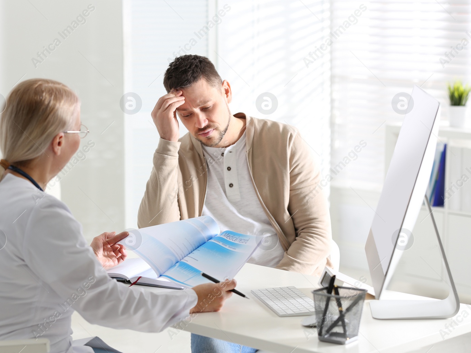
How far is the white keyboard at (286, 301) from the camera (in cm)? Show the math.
Edges: (251, 290), (314, 311)
Real size parallel to the image plane ≈ 16.1 cm
Size in pixels = √((314 − 251)² + (311 − 290)²) = 66 px
Focal length ≈ 1210 px
Depth = focal length × real size ÷ size in pixels = 1210 × 16.1 ÷ 66 = 295.2 cm
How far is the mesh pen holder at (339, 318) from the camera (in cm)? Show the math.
Edges: (339, 286), (339, 344)
Real size parallel to the image plane ≈ 12.8 cm
Size in pixels = 344 − 286 = 58 px
Depth = focal length × real size ÷ size in pixels = 1210 × 12.8 ÷ 58 = 267.0 cm
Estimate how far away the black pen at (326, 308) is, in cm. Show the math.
Edges: (333, 275), (318, 334)
Real size parallel to the image plane ≈ 13.6 cm
Size in pixels = √((333 − 318)² + (334 − 275)²) = 61 px
Depth = focal length × real size ÷ size in pixels = 1210 × 13.6 ÷ 61 = 269.8 cm
